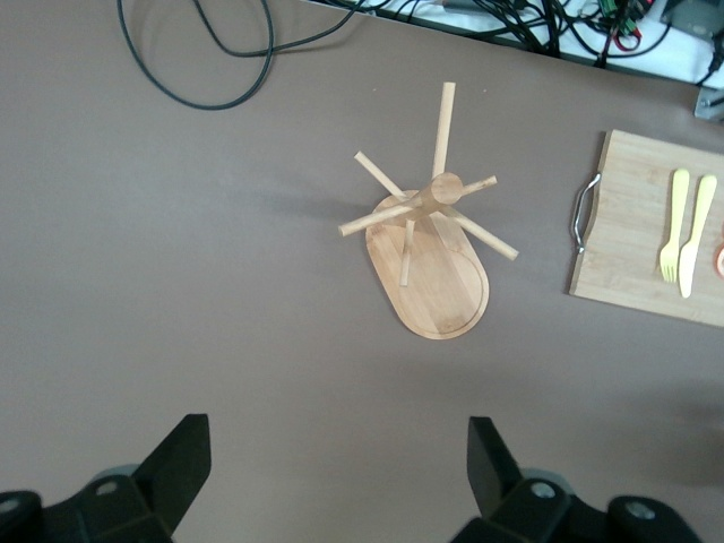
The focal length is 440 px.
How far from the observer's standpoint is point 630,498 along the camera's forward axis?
0.10m

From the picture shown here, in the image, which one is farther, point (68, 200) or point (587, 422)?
point (587, 422)

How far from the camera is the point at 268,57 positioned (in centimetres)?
59.8

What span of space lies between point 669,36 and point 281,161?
58.8cm

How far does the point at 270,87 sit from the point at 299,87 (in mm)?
39

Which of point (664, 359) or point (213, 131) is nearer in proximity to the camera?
point (213, 131)

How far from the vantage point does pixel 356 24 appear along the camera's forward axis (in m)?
0.61

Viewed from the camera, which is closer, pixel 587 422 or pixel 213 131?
pixel 213 131

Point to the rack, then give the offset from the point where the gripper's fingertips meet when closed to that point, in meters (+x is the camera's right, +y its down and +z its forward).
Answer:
[436, 255], offset (0.109, -0.092, 0.451)

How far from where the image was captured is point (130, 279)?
0.61 meters

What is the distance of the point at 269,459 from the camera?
0.63 meters

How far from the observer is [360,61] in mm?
609

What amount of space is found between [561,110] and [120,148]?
0.62 meters

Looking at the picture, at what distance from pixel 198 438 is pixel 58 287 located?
0.60 metres

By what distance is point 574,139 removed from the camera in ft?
2.05

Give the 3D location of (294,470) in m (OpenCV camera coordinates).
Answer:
(-0.103, 0.281, 0.632)

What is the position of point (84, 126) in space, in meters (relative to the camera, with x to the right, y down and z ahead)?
(-0.387, -0.207, 0.597)

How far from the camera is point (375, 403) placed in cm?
63.2
